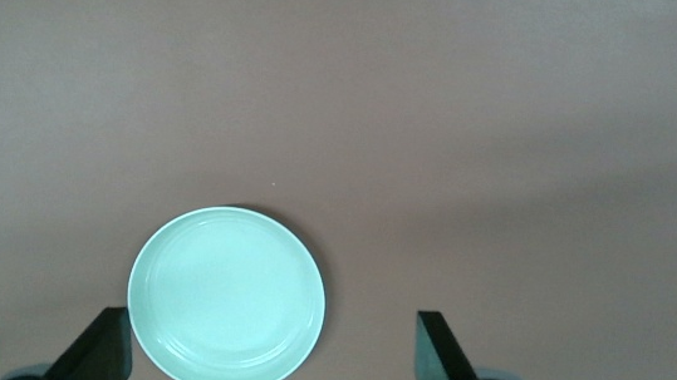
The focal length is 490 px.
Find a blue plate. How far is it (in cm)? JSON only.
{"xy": [226, 300], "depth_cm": 50.9}
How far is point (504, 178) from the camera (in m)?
0.486
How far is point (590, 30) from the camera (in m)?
0.467
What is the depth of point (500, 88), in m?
0.476
